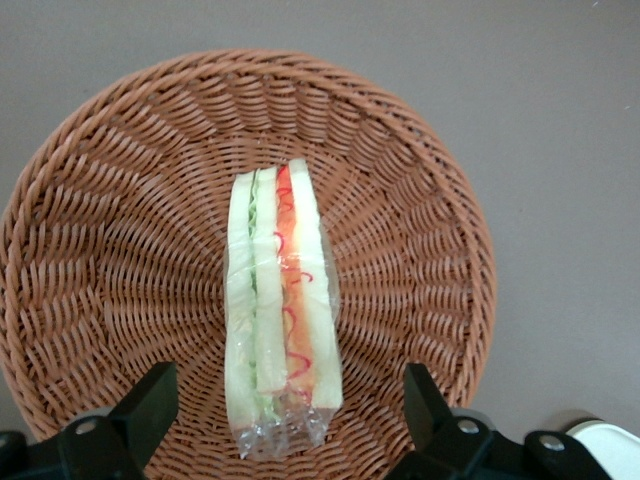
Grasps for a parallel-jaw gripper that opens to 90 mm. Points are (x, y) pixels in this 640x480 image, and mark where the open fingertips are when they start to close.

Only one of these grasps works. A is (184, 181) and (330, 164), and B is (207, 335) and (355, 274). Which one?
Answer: B

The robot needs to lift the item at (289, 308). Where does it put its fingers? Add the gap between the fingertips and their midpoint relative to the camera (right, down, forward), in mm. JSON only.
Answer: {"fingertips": [[203, 304], [358, 281]], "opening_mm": 76, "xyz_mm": [-20, 23, 190]}

